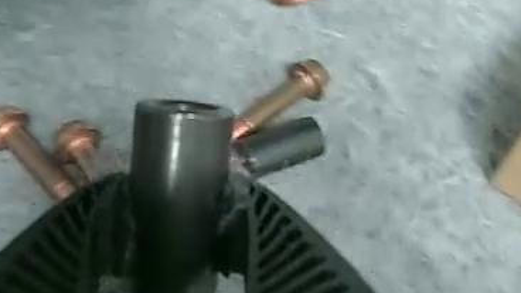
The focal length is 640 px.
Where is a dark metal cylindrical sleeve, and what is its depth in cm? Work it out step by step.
Location: (180, 153)
Endpoints: (131, 200), (218, 208)
Span in the image = sqrt((218 - 131)^2 + (208 - 200)^2) = 87 px
Actual span: about 1.6 cm
Distance = focal length * actual span / span in the image = 640 * 1.6 / 87 = 11.8 cm
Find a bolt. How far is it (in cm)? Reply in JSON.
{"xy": [309, 77], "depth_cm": 28.4}
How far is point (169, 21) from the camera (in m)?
0.318
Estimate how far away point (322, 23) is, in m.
0.324
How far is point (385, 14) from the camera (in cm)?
33.2
